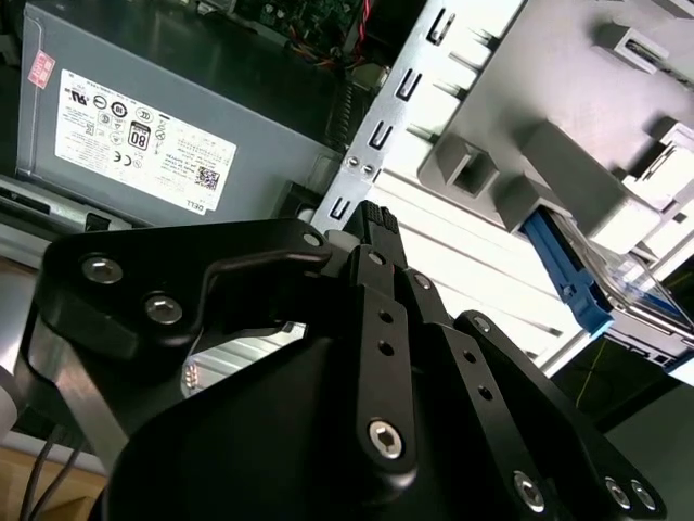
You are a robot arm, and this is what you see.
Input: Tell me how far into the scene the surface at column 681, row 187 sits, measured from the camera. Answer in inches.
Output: 13.4in
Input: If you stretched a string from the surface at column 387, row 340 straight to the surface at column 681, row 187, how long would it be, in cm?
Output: 37.3cm
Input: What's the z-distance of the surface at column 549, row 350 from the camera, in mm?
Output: 474mm
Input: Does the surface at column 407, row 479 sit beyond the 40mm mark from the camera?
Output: yes
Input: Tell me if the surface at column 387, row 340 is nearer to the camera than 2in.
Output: no
